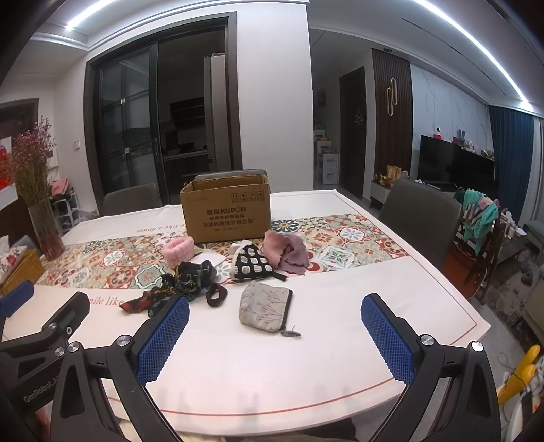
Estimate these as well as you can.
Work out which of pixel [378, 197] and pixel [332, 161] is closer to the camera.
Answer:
pixel [378, 197]
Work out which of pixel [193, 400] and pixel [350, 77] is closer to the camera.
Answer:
pixel [193, 400]
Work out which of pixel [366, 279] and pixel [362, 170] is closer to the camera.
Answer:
pixel [366, 279]
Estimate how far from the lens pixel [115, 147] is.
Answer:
1.4 m
